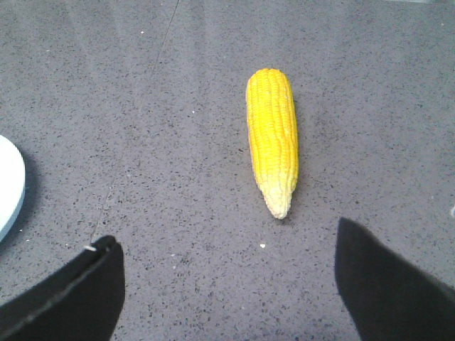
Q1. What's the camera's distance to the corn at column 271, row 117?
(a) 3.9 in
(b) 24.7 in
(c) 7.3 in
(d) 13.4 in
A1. (d) 13.4 in

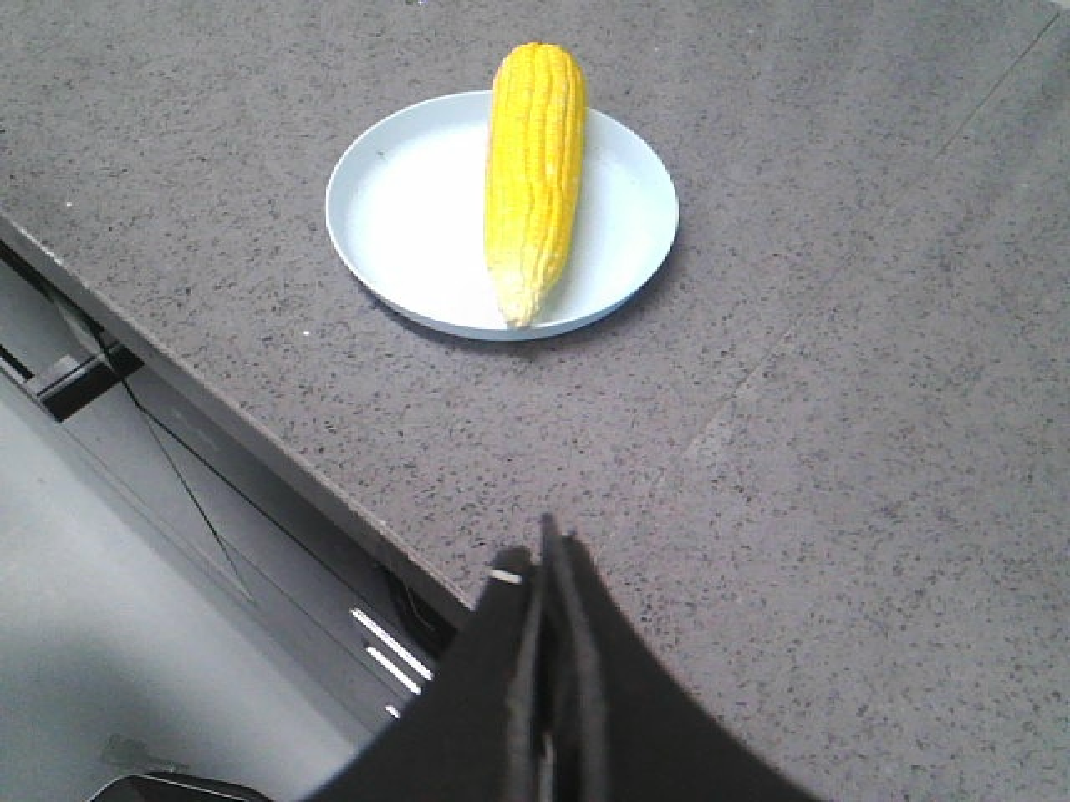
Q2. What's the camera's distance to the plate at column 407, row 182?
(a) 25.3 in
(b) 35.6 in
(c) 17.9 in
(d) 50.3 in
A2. (c) 17.9 in

